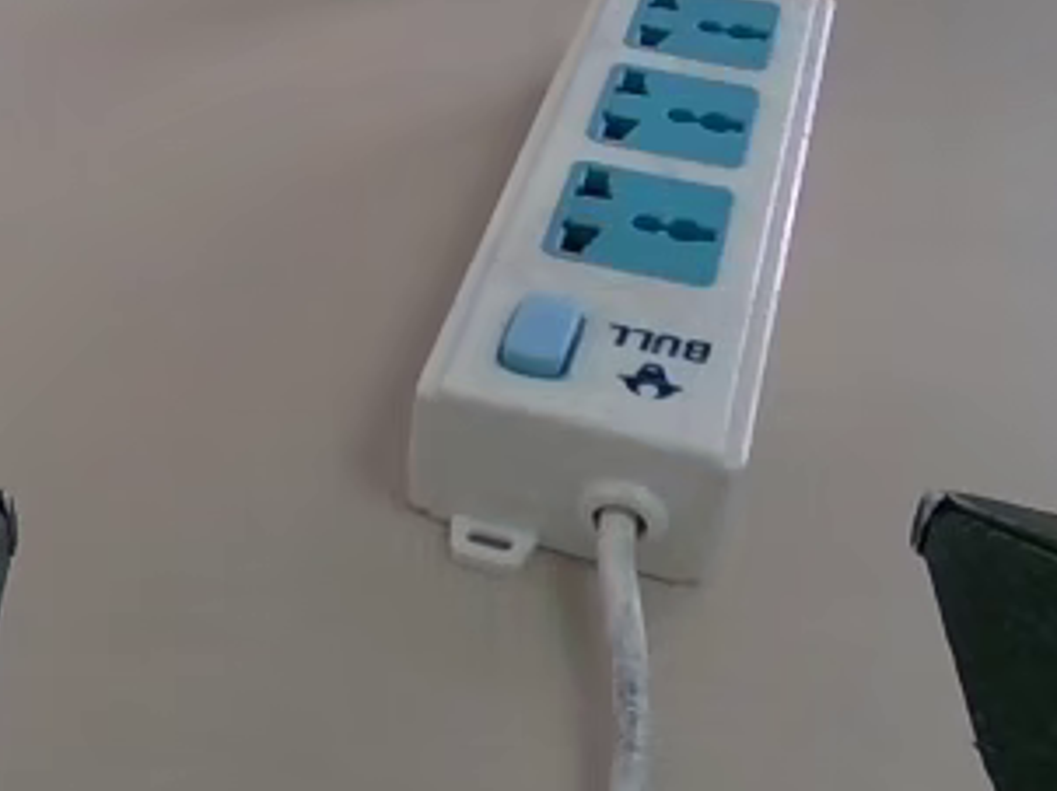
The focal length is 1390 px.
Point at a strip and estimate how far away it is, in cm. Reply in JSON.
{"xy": [624, 250], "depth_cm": 26.4}
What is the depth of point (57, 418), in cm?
28.2
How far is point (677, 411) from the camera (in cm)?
23.5
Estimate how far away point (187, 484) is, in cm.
27.1
